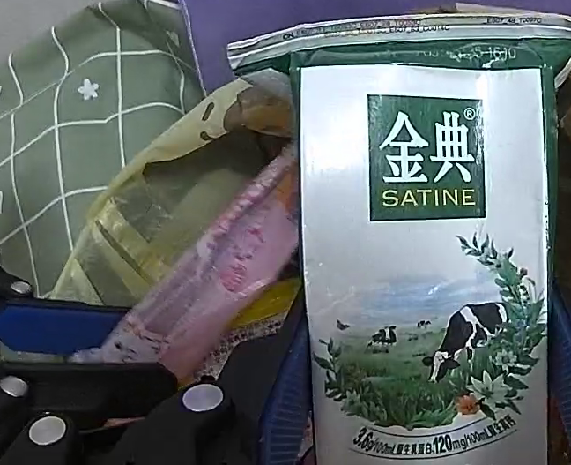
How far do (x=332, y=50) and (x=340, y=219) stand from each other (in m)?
0.032

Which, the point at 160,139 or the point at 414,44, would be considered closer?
the point at 414,44

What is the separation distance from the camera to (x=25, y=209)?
13.14 inches

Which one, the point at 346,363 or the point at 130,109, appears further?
the point at 130,109

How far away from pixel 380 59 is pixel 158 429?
77mm

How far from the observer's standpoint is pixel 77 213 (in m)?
0.314

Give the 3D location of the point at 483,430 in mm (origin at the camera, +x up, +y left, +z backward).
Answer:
(-40, -36, -97)

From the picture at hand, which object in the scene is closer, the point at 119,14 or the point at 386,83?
the point at 386,83

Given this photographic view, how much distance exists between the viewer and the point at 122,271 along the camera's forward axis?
21.0 centimetres

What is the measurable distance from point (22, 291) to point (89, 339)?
0.107ft

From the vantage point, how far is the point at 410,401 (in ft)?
0.327

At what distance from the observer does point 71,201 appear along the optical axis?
31.7 centimetres

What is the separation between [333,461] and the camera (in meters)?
0.103

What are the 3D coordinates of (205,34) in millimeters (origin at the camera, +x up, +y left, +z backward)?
(100, 45, -270)

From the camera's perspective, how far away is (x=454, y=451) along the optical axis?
0.321 feet

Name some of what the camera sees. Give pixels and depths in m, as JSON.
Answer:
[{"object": "pink wrapper", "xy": [221, 272], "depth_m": 0.162}]

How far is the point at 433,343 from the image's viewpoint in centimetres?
9.9

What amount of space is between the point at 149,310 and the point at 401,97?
102mm
